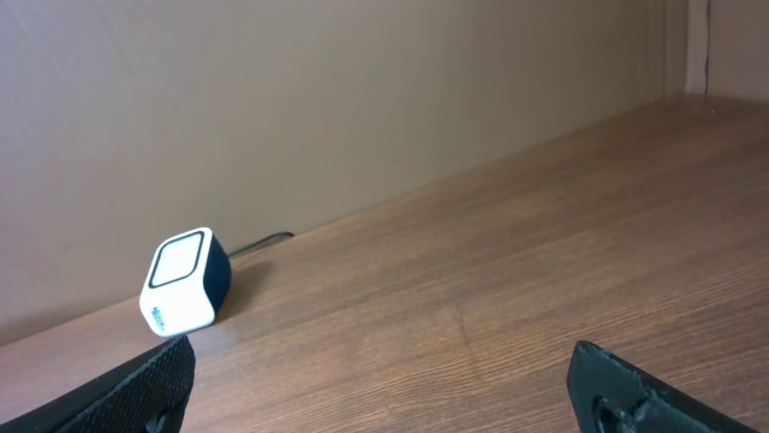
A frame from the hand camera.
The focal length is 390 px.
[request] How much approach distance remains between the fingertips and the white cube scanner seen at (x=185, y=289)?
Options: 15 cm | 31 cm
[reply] 31 cm
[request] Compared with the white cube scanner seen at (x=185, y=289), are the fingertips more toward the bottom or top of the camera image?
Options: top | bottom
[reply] bottom
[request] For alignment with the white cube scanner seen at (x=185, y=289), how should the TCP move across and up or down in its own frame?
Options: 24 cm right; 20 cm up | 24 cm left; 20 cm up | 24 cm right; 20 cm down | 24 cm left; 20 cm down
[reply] 24 cm left; 20 cm down
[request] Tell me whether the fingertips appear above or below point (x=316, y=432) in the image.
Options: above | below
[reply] above
